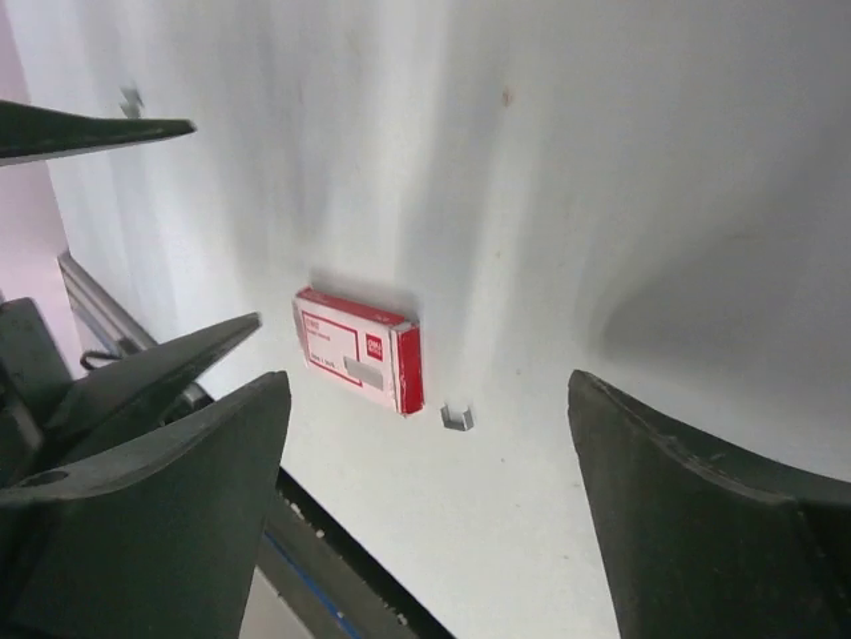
Can you tell me the distance from the gripper's fingers to the box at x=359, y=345? Answer in centimeters. Reply in plain English.
The box is located 7.2 cm from the end effector's fingertips.
